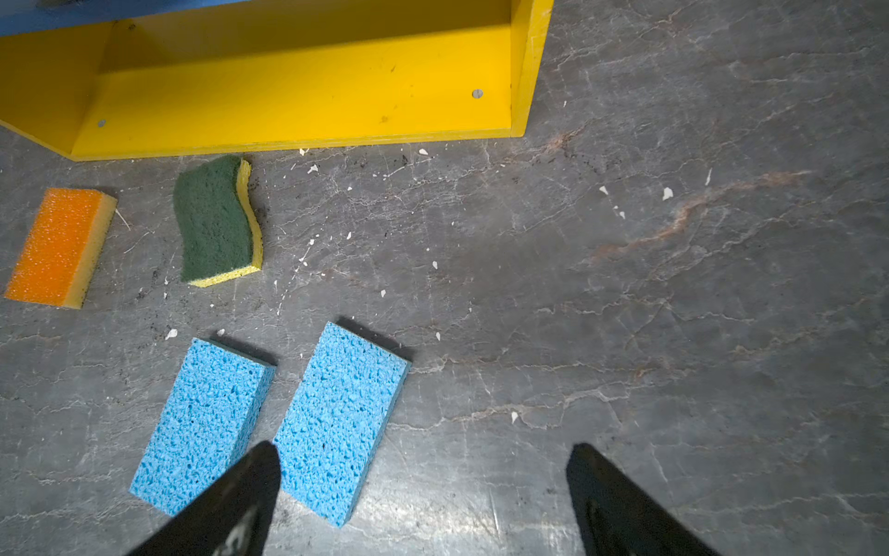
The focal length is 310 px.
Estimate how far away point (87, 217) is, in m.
0.319
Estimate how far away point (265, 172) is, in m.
0.317
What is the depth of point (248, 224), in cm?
28.4
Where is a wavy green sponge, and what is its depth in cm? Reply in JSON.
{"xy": [216, 222], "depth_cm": 28.6}
